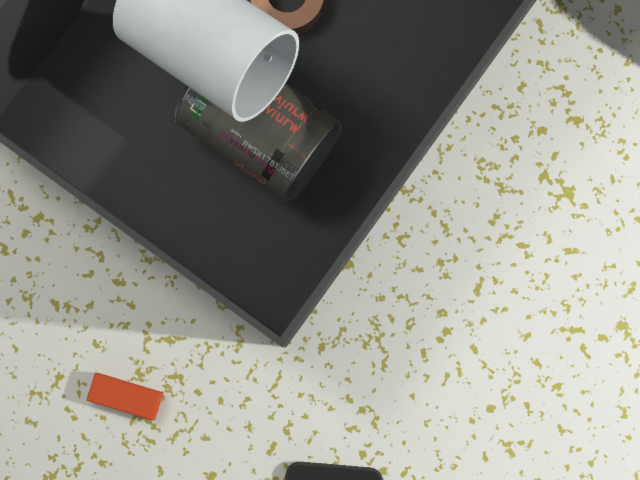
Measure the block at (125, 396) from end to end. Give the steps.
Actual span ≈ 5.4 cm
Edges: (91, 386), (158, 406)
Span in pixels = √((158 - 91)² + (406 - 386)²) = 70 px
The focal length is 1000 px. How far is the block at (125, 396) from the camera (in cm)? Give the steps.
Distance from the camera = focal length × actual span / span in pixels = 1000 × 5.4 / 70 = 77.1 cm
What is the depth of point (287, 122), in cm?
72.8
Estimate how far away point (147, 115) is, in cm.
80.2
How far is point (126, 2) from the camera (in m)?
0.679
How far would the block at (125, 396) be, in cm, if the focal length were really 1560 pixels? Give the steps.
Distance from the camera = focal length × actual span / span in pixels = 1560 × 5.4 / 70 = 120.3 cm
